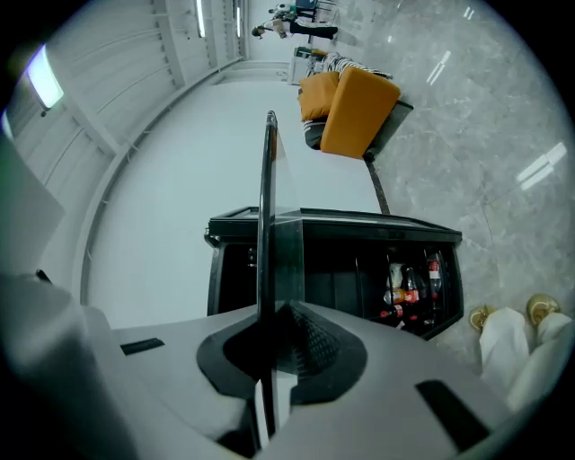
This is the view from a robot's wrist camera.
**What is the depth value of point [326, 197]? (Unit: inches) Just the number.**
34.9

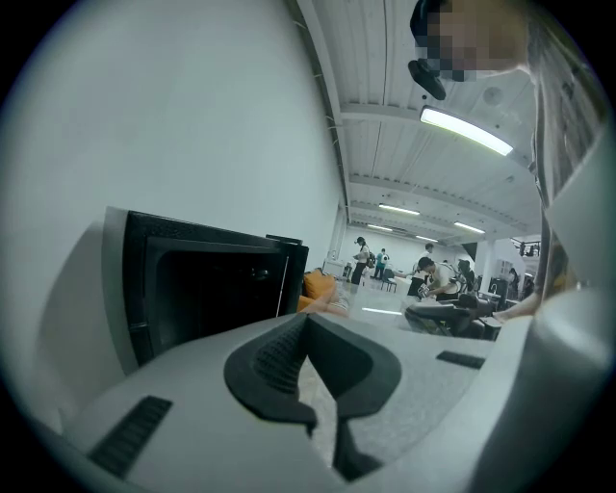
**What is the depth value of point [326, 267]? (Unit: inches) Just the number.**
126.7

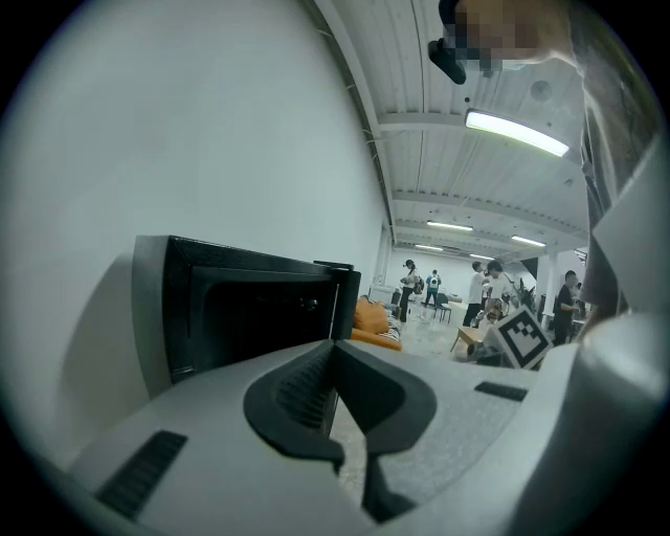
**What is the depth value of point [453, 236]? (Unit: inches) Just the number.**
152.1

